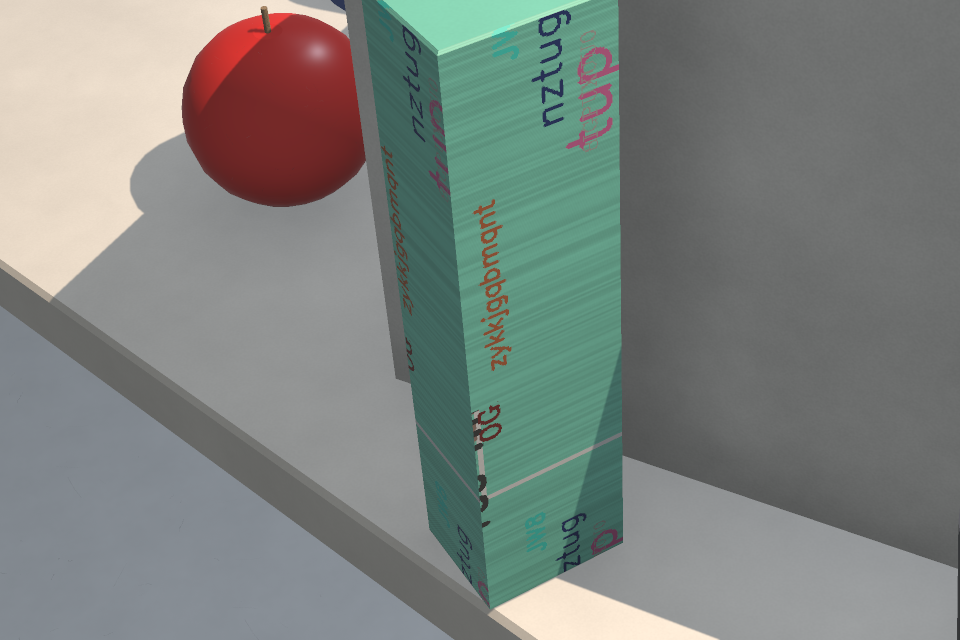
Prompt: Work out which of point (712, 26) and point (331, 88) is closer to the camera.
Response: Point (712, 26).

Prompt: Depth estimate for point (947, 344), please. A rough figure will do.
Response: 43 cm.

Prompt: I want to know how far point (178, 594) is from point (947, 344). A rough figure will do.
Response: 124 cm.

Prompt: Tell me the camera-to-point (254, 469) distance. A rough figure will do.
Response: 55 cm.

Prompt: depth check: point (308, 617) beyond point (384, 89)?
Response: Yes.

